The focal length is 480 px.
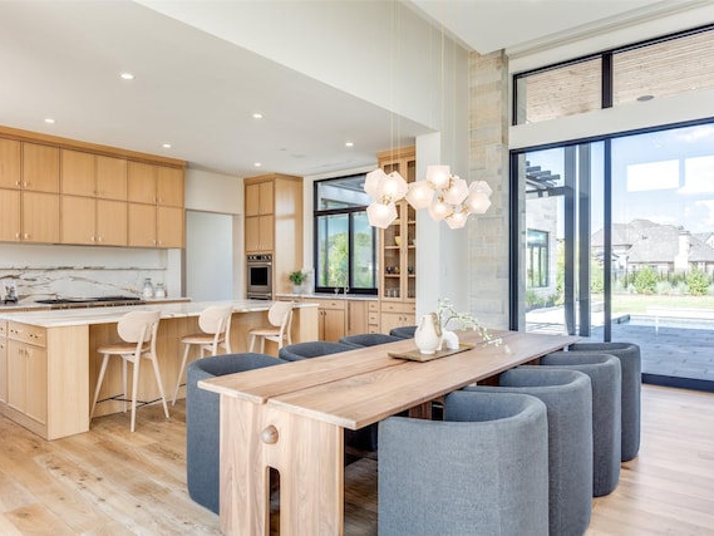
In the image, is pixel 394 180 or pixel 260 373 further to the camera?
pixel 394 180

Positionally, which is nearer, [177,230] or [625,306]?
[625,306]

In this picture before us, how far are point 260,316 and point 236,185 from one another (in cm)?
360

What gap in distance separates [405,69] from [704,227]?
343cm

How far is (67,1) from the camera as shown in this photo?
2806mm

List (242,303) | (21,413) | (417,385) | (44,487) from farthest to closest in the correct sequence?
(242,303), (21,413), (44,487), (417,385)

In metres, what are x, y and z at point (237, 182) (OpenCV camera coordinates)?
(-2.03, -1.45, 8.11)

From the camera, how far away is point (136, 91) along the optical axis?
4.19 meters

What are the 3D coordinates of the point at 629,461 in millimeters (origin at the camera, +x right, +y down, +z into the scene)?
(1764, 1252, 3088)

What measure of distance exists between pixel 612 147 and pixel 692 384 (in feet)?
8.70

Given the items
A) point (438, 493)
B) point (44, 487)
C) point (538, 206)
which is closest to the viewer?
point (438, 493)

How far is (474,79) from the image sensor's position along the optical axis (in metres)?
6.13

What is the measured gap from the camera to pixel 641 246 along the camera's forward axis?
5203 millimetres

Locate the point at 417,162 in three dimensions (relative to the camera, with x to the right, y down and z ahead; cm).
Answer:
(71, -124, 562)

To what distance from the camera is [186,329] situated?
15.0ft

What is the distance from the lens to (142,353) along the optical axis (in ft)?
13.1

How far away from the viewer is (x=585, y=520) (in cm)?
222

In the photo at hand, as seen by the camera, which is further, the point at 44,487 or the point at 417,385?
the point at 44,487

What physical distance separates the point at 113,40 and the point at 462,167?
159 inches

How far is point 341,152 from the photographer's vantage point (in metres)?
6.45

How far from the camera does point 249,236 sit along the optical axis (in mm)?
8131

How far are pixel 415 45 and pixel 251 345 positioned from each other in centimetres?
361

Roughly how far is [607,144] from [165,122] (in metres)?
4.89
